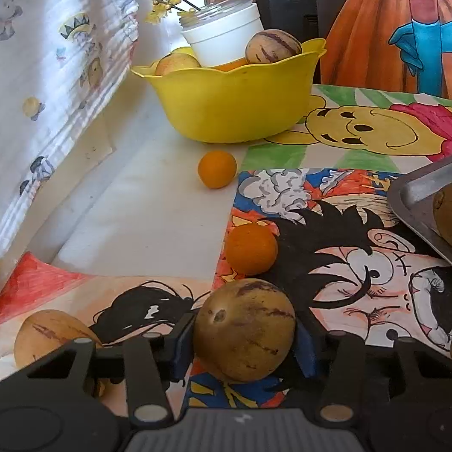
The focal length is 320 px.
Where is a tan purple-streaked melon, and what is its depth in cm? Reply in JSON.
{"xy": [244, 330], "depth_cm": 11.9}
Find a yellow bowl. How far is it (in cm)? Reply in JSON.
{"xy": [237, 98], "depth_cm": 26.8}
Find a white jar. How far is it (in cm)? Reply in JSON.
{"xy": [222, 34], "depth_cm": 25.0}
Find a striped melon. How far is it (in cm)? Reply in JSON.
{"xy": [273, 47], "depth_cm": 23.6}
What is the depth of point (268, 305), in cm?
12.5
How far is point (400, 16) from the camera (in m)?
0.483
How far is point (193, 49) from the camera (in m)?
0.278
